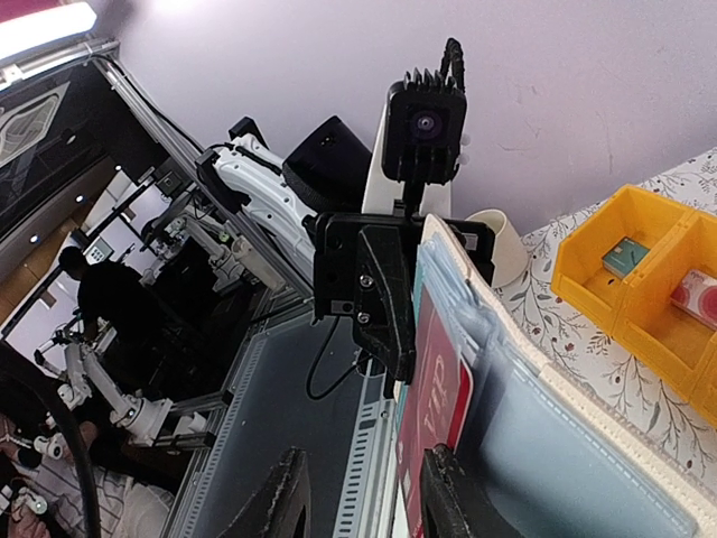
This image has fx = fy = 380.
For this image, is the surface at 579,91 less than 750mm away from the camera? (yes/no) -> Yes
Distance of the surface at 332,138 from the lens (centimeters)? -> Close to 25.9cm.
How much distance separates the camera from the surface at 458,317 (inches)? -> The depth is 3.8in.
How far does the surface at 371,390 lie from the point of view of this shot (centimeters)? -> Approximately 57.1cm.
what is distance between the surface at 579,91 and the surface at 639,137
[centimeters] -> roughly 14.5cm
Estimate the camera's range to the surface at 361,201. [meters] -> Looks like 0.267m.
